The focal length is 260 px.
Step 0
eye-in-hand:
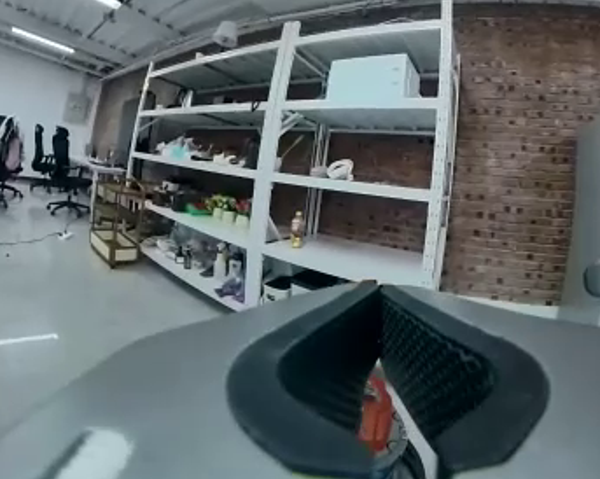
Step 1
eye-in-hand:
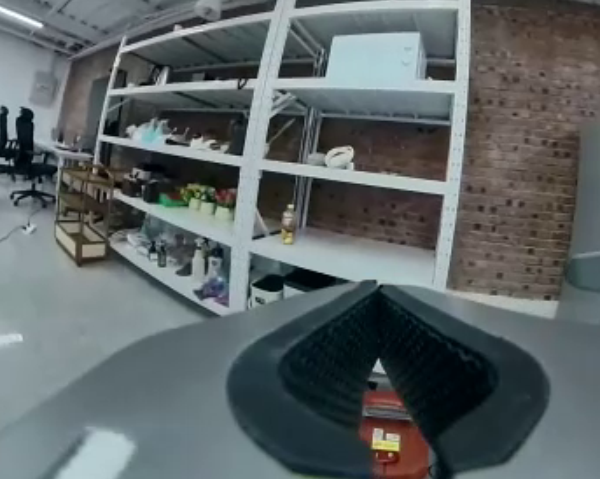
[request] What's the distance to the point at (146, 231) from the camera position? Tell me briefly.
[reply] Looks like 238 centimeters.
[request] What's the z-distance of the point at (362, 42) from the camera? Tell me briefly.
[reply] Its depth is about 97 centimeters.
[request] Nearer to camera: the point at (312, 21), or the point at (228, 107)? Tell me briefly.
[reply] It's the point at (312, 21).
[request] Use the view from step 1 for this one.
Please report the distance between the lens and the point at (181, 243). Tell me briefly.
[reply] I'd estimate 219 centimeters.
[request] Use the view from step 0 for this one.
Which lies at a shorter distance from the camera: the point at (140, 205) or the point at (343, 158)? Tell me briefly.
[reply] the point at (343, 158)
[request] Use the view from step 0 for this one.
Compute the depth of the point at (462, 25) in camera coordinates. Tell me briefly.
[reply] Close to 122 centimeters.
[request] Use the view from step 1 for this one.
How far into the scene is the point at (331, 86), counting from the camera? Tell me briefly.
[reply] Maybe 105 centimeters.
